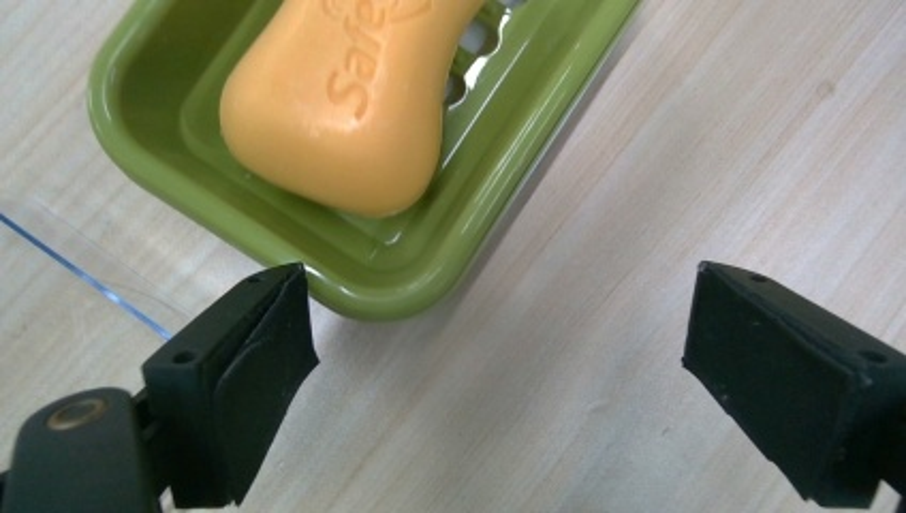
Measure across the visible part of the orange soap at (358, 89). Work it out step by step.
True size ≈ 4.4 cm
Edges: (243, 58), (441, 113)
Size in the image = √((441 − 243)² + (113 − 58)²) = 205 px
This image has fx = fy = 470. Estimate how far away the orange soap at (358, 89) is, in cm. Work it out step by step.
Depth = focal length × true size / size in the image = 470 × 4.4 / 205 = 10.1 cm
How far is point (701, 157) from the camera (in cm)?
14.5
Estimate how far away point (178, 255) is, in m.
0.133
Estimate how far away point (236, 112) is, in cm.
9.9
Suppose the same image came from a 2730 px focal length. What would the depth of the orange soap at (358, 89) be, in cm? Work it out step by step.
Depth = focal length × true size / size in the image = 2730 × 4.4 / 205 = 58.6 cm
